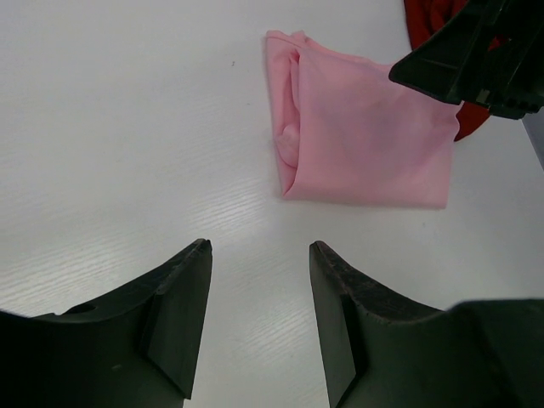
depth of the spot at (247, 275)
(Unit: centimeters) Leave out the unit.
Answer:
33.9
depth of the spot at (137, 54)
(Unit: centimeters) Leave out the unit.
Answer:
33.7
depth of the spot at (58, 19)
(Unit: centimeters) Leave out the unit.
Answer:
31.6
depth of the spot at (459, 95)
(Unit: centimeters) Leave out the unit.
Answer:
24.8
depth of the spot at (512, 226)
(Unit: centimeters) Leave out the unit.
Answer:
49.4
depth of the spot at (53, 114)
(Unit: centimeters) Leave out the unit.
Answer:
30.0
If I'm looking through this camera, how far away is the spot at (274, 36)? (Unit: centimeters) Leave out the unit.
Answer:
39.1
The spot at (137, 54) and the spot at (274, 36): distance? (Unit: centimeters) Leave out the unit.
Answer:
15.7
